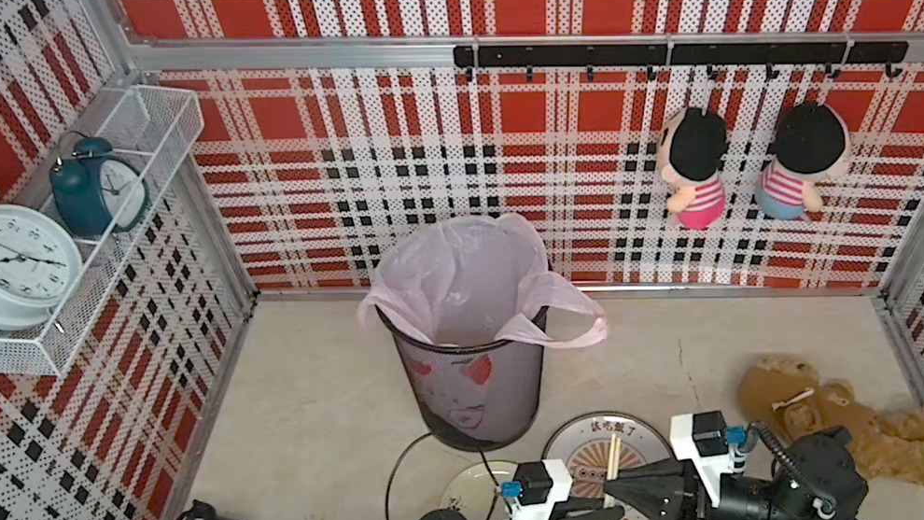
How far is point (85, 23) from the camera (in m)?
0.857
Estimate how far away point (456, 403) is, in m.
0.925
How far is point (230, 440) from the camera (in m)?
1.073
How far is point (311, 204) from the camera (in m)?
1.137
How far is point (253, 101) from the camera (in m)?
0.987
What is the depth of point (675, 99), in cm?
100.0
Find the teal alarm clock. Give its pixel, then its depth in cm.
(96, 193), 72.5 cm
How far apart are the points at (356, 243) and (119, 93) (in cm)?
41.5
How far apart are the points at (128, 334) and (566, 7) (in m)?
0.740
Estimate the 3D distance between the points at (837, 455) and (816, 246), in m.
0.730
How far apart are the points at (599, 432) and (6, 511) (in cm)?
72.8
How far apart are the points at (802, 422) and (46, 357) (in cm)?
86.6
